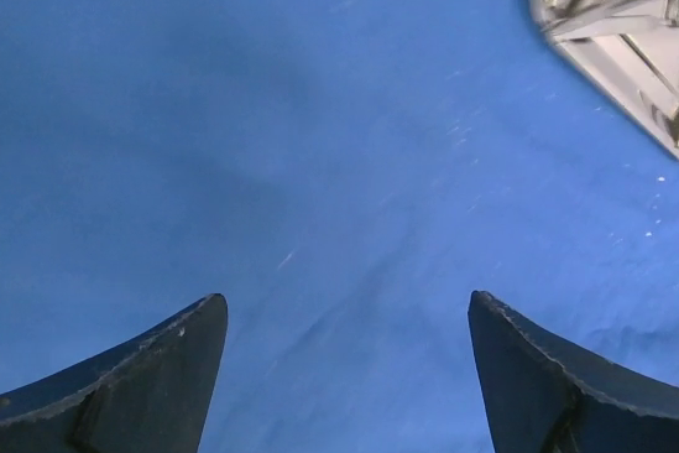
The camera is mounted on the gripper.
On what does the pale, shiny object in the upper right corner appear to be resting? The pale, shiny object appears to be resting on a blue surface.
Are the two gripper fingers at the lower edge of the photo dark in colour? Yes, both gripper fingers are dark in colour.
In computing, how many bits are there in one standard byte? Eight bits
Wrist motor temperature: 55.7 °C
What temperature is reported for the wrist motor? 55.7 °C
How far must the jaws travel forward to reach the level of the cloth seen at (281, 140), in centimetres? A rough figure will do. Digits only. 10
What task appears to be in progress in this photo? The specific task is not clear, but the gripper is held open with nothing between its fingers.
